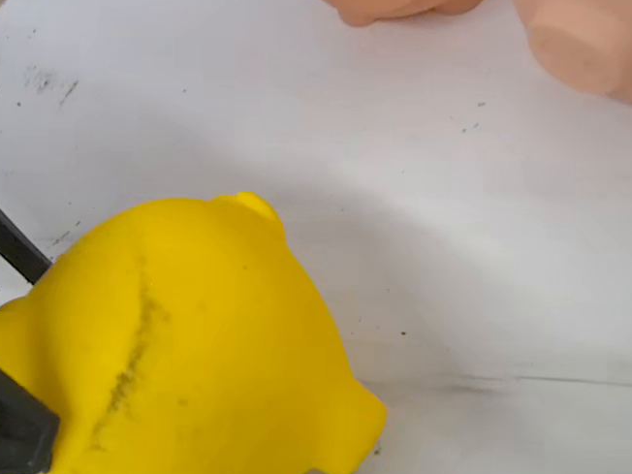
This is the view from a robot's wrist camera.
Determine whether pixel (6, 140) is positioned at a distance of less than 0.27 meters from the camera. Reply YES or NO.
NO

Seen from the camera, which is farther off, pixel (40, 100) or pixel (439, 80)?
pixel (40, 100)

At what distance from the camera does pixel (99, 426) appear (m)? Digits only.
0.154

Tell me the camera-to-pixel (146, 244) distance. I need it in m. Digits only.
0.169

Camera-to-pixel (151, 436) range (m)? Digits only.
0.155

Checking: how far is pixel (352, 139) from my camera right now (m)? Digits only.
0.305

